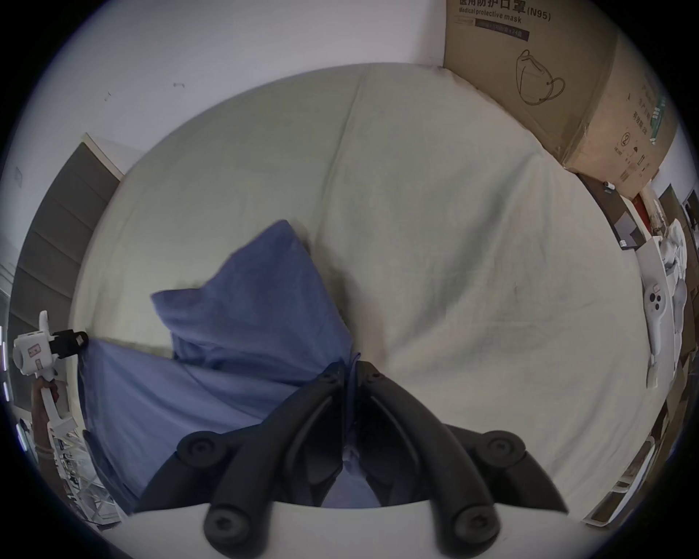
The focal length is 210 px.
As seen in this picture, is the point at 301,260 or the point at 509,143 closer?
the point at 301,260

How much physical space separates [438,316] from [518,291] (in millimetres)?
77

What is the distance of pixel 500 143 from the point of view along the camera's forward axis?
0.661 ft

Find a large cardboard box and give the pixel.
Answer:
[560, 87]

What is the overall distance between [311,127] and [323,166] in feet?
0.350

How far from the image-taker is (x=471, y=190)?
172mm

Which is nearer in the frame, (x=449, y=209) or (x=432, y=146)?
(x=449, y=209)

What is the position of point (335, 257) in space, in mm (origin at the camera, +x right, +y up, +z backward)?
(-11, 17, -160)

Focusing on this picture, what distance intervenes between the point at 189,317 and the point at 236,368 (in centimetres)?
6.5

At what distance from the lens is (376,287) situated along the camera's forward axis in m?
0.147

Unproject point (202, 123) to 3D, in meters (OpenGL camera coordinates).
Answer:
(-0.422, 0.450, -0.379)

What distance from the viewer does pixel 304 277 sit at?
0.489 ft

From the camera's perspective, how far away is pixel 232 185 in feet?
0.711

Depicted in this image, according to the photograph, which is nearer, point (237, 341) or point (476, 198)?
point (237, 341)

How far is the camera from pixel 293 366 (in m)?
0.132

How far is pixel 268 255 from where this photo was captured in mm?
161

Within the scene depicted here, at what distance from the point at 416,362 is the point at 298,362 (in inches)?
3.13

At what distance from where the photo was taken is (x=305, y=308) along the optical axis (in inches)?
5.56
